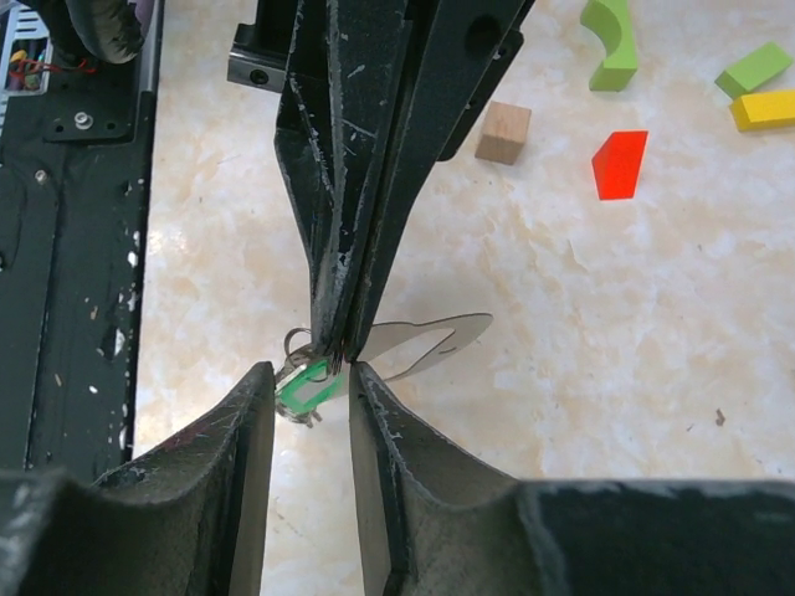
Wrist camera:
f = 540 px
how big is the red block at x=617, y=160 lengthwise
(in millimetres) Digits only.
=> 48
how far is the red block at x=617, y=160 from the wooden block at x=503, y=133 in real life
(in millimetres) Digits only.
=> 84
